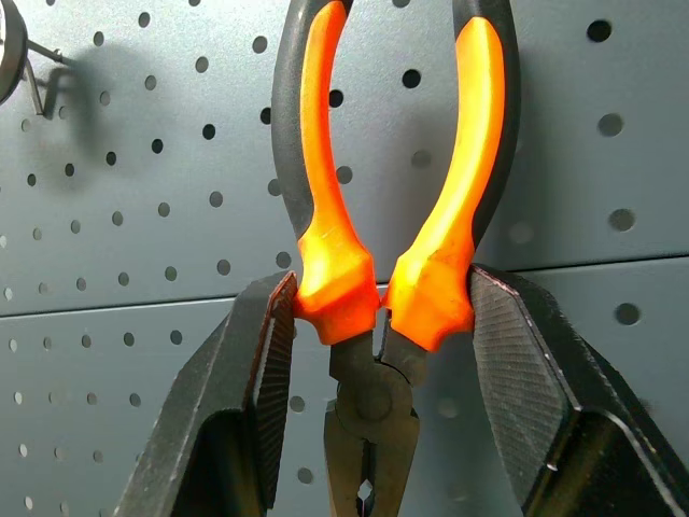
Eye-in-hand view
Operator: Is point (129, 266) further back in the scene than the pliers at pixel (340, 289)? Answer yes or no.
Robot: Yes.
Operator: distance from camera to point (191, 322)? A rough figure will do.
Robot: The camera is 7 in from point (191, 322).
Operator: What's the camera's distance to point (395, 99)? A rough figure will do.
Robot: That's 6 in.
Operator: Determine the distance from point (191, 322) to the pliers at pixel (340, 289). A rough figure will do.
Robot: I get 5 in.
